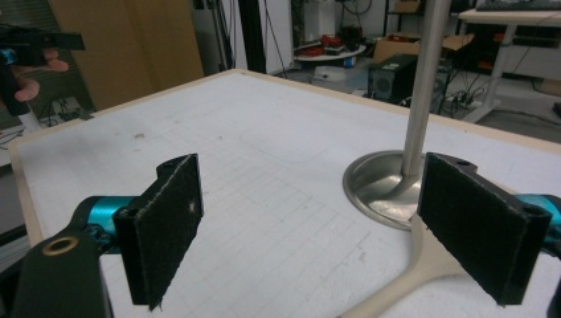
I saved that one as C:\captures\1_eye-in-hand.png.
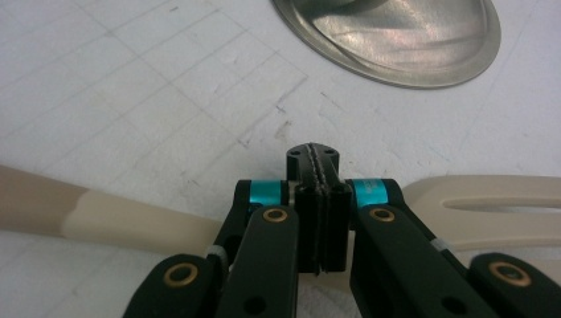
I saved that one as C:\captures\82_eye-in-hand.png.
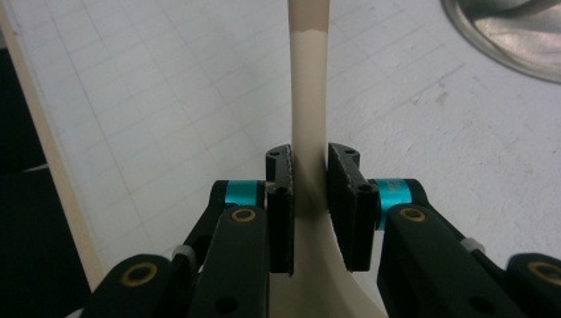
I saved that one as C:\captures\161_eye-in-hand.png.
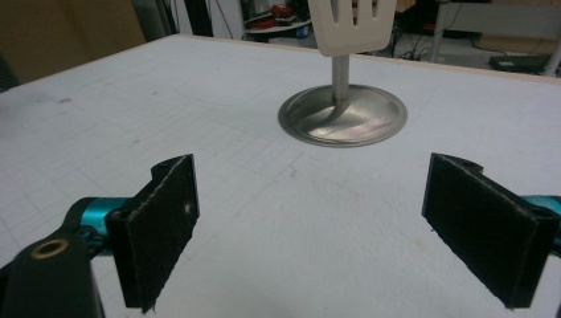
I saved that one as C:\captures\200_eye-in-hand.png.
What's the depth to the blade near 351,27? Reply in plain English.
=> Depth: 278 millimeters.
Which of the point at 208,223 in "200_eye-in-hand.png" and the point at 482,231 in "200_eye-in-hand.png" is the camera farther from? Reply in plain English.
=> The farther one is the point at 208,223 in "200_eye-in-hand.png".
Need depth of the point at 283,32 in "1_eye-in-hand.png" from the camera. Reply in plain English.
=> It's roughly 2585 millimeters from the lens.
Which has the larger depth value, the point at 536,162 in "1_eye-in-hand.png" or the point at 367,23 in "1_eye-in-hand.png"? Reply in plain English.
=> The point at 367,23 in "1_eye-in-hand.png" lies farther out.
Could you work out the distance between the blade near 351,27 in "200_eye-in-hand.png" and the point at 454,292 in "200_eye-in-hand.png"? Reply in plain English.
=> Close to 236 millimeters.
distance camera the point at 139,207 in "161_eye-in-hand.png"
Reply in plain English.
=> About 153 millimeters from the camera.
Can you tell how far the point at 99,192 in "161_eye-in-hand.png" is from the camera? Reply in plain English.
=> It's roughly 157 millimeters from the lens.
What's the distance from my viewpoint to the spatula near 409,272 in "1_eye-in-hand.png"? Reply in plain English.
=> Depth: 242 millimeters.
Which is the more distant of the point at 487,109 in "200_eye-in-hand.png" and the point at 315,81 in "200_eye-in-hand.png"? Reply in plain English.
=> It's the point at 315,81 in "200_eye-in-hand.png".
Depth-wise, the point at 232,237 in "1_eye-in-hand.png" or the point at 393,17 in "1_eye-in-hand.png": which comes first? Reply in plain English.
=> Going with the point at 232,237 in "1_eye-in-hand.png".
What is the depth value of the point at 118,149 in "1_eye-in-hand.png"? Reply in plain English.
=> That's 483 millimeters.
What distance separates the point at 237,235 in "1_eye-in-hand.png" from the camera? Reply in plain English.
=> 295 millimeters, roughly.
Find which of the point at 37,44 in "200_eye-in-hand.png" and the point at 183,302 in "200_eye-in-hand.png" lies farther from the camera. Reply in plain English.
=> I'd go with the point at 37,44 in "200_eye-in-hand.png".
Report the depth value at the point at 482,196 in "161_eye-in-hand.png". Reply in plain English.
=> Looks like 150 millimeters.
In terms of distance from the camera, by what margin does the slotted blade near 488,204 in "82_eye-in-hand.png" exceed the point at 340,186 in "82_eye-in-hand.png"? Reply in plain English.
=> About 30 millimeters.
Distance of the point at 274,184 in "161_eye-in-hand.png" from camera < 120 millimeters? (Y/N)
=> Y
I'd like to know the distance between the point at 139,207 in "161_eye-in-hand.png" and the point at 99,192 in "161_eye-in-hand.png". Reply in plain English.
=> approx 25 millimeters
